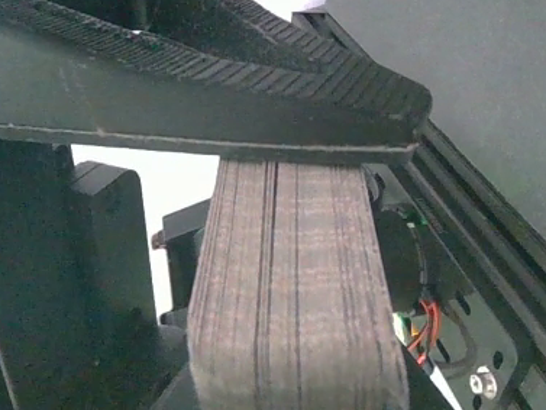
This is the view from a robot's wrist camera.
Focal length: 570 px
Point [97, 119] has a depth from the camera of 7.0 cm.
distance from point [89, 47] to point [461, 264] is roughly 27.1 cm
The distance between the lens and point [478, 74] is 29.0 cm.
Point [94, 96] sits 6.9 cm from the camera.
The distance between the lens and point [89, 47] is 7.0 cm.
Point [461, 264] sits 30.6 cm from the camera.
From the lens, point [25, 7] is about 7.5 cm away.
